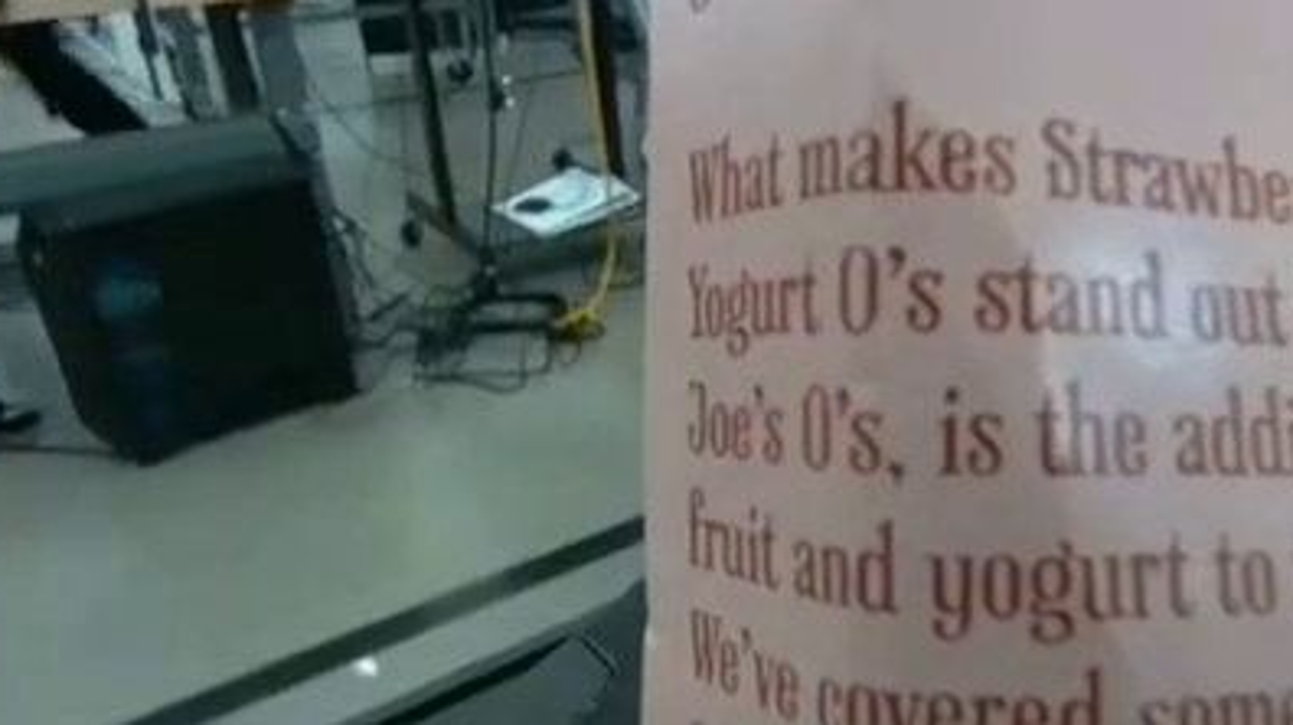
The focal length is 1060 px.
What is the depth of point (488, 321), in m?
2.566
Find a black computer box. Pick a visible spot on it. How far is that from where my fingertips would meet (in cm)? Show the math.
Where the fingertips would meet: at (896, 574), depth ≈ 11.0 cm
Black computer box: at (184, 292), depth ≈ 195.7 cm
Ahead = object depth - fingertip depth = 195.7 - 11.0 = 184.7 cm
Right of the fingertips ≈ -115.4 cm
Down from the fingertips ≈ -19.9 cm
Straight-line distance = √(ahead² + right² + down²) = √(184.7² + (-115.4)² + (-19.9)²) = 218.7 cm
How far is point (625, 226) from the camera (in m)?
2.982
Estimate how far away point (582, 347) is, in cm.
245.1
